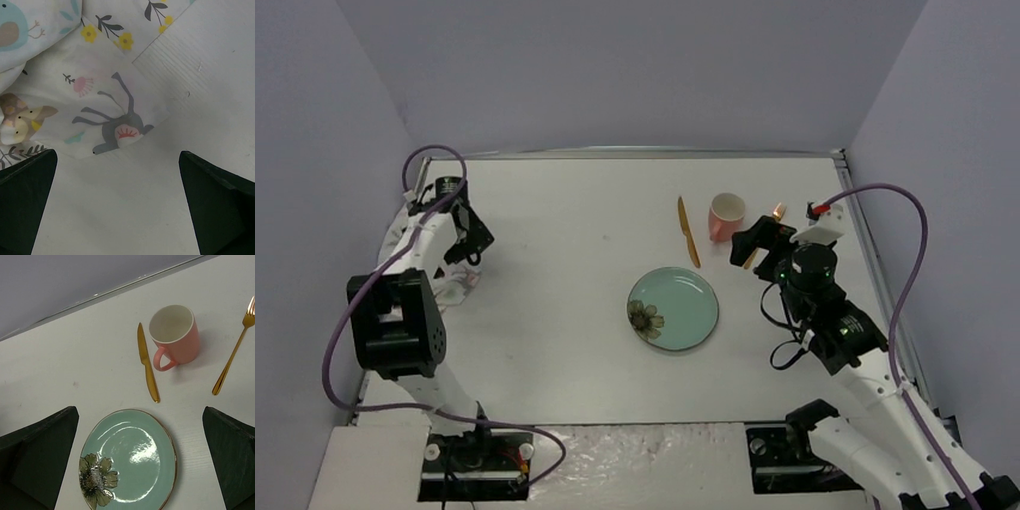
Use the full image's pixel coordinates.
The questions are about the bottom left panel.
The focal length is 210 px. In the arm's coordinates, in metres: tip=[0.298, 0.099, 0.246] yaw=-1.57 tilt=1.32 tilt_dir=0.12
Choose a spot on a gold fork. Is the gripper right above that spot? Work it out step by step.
Gold fork: at (234, 353)
Going straight down, the gripper lands at: (199, 450)
Offset right in the image ≈ 0.085 m
Offset up in the image ≈ 0.171 m
Image right, in the arm's axes = (cos(yaw), sin(yaw)) = (cos(-1.57), sin(-1.57)) = (0.001, -1.000)
Image up, in the arm's axes = (-sin(yaw), cos(yaw)) = (1.000, 0.001)
Move = offset right × image right + offset up × image up = 0.085 × (0.001, -1.000) + 0.171 × (1.000, 0.001) = (0.171, -0.085) m
Goal = tip + move = (0.298, 0.099) + (0.171, -0.085) = (0.469, 0.014) m
Length of the move = √(0.171² + (-0.085)²) = 0.191 m
Lined up (within 0.02 m)? 0.191 ≥ 0.02, so no
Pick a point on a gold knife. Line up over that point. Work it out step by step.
Gold knife: at (148, 364)
Going straight down, the gripper lands at: (199, 450)
Offset right in the image ≈ -0.091 m
Offset up in the image ≈ 0.186 m
Image right, in the arm's axes = (cos(yaw), sin(yaw)) = (cos(-1.57), sin(-1.57)) = (0.001, -1.000)
Image up, in the arm's axes = (-sin(yaw), cos(yaw)) = (1.000, 0.001)
Move = offset right × image right + offset up × image up = -0.091 × (0.001, -1.000) + 0.186 × (1.000, 0.001) = (0.186, 0.091) m
Goal = tip + move = (0.298, 0.099) + (0.186, 0.091) = (0.484, 0.190) m
Length of the move = √(0.186² + 0.091²) = 0.207 m
Lined up already (within 0.02 m)? 0.207 ≥ 0.02, so no
